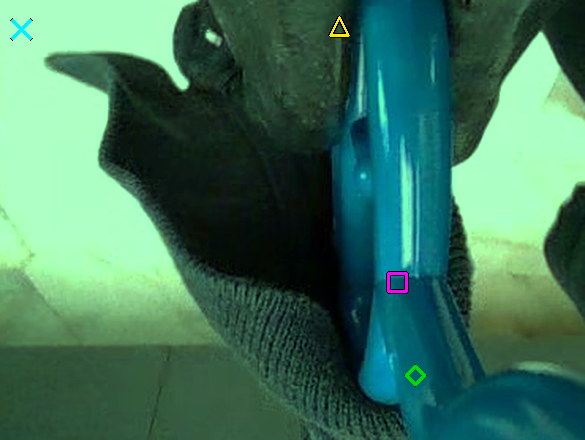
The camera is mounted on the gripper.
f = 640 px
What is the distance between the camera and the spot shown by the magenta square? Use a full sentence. The image puts the spot shown by the magenta square at a depth of 7.1 cm.
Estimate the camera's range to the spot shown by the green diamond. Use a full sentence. The image puts the spot shown by the green diamond at a depth of 6.6 cm.
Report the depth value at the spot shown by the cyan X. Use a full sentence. The range from the camera to the spot shown by the cyan X is 101.5 cm.
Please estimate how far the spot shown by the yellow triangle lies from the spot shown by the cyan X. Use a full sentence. The distance of the spot shown by the yellow triangle from the spot shown by the cyan X is about 108.7 cm.
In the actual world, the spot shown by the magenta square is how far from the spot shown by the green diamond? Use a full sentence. The distance of the spot shown by the magenta square from the spot shown by the green diamond is about 1.0 cm.
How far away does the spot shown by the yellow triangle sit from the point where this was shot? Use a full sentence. The distance between the lens and the spot shown by the yellow triangle is 6.2 cm.
